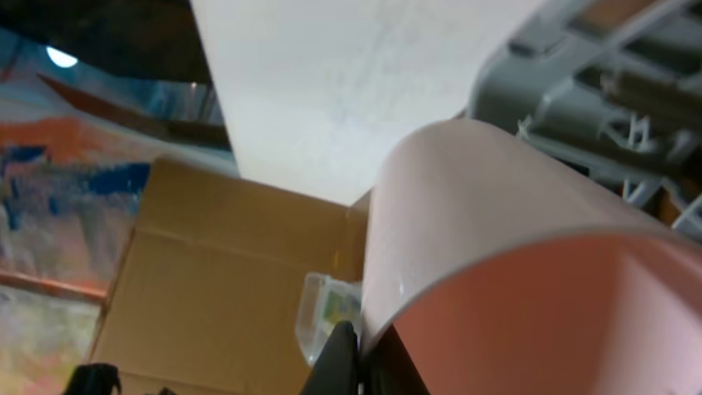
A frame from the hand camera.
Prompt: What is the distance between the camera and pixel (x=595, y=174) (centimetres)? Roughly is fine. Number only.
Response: 25

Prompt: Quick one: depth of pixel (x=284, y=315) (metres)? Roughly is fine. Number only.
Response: 1.23

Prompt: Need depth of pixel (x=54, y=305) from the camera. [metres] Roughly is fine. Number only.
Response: 1.12

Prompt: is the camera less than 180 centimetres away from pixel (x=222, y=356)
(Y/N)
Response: Y

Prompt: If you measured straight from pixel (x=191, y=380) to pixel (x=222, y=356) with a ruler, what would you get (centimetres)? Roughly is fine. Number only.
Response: 10

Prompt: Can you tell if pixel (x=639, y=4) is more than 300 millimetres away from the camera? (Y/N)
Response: N

